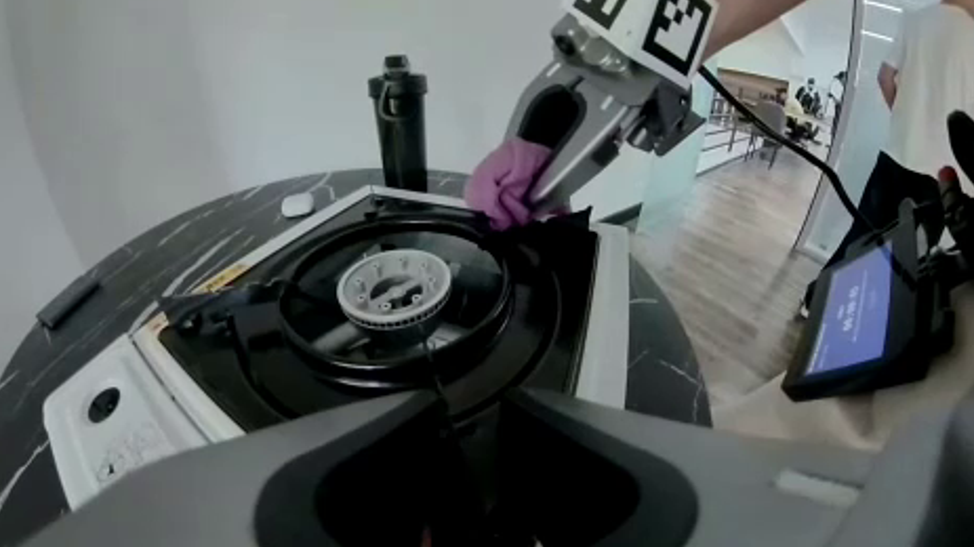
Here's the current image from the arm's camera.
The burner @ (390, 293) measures 0.07 m across.
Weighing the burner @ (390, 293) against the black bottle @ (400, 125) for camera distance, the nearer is the burner.
